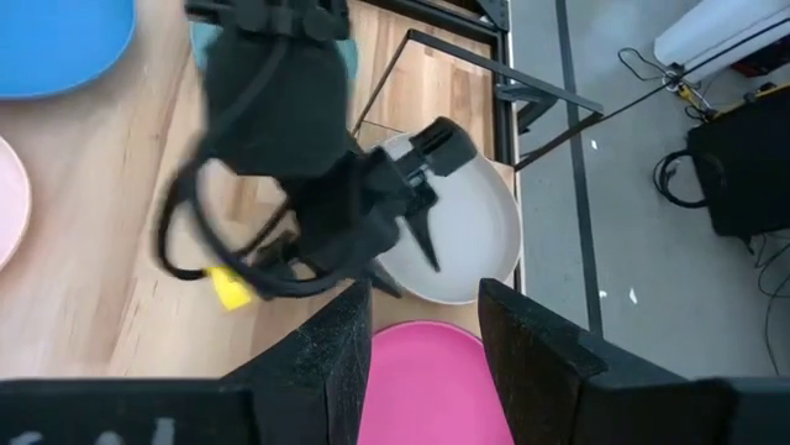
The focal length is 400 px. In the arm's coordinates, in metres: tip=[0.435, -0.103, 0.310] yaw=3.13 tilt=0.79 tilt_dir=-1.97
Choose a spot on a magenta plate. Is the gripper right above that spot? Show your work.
Magenta plate: at (425, 378)
Going straight down, the gripper lands at: (288, 351)
Error right in the picture ≈ 0.110 m
Error up in the picture ≈ -0.025 m
Picture right, in the arm's axes = (cos(yaw), sin(yaw)) = (cos(3.13), sin(3.13)) = (-1.000, 0.012)
Picture up, in the arm's axes = (-sin(yaw), cos(yaw)) = (-0.012, -1.000)
Move = error right · picture right + error up · picture up = 0.110 · (-1.000, 0.012) + (-0.025) · (-0.012, -1.000) = (-0.110, 0.026) m
Goal = tip + move = (0.435, -0.103) + (-0.110, 0.026) = (0.325, -0.077) m
Length of the move = √((-0.110)² + 0.026²) = 0.113 m
Lined up (within 0.02 m)? 0.113 ≥ 0.02, so no
